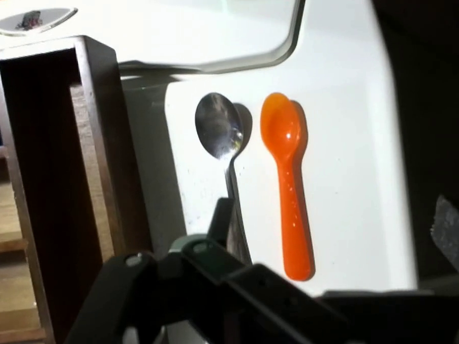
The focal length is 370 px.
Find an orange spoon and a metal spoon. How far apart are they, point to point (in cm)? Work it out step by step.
Orange spoon: pixel (282, 130), depth: about 31.2 cm
Metal spoon: pixel (218, 125), depth: about 30.5 cm
Difference in the image plane: about 5.2 cm
Depth difference = 31.2 - 30.5 = 0.7 cm
Straight-line distance = sqrt(difference in the image plane^2 + depth difference^2) = sqrt(5.2^2 + 0.7^2) = 5.2 cm
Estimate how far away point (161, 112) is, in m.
0.325
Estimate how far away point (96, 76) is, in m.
0.279
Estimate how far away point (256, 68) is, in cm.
33.9
